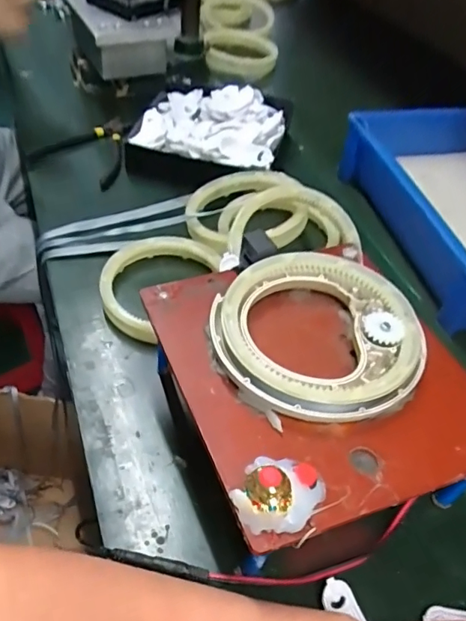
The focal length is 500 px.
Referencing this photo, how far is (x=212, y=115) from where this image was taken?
662 mm

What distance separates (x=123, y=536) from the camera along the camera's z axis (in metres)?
0.315

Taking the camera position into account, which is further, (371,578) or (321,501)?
(371,578)

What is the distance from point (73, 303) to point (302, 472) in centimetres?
29.2

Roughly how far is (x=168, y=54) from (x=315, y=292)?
1.818 feet

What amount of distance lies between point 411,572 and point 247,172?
42.2 centimetres

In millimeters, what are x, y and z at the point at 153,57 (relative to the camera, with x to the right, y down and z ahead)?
(-110, -335, 723)

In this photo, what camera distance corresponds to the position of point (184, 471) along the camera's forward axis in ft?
1.163

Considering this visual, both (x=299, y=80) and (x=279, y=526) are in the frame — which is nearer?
(x=279, y=526)

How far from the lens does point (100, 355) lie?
1.391 feet

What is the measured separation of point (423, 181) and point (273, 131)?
0.632 feet

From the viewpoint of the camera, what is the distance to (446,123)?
65.8cm

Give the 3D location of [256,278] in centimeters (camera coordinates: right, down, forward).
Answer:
(1.5, -1.9, 35.1)

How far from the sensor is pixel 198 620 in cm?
23.3

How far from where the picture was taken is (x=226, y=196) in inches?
22.41

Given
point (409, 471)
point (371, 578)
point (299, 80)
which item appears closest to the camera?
point (409, 471)

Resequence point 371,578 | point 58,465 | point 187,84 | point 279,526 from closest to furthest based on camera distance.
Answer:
point 279,526
point 371,578
point 187,84
point 58,465

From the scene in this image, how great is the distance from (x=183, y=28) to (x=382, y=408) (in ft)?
2.177

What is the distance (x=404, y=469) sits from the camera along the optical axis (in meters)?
0.278

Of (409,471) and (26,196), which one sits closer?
(409,471)

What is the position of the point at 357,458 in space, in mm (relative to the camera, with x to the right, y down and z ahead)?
(71, 86, 282)

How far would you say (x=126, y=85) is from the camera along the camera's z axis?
72.8 cm

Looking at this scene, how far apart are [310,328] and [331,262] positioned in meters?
0.048
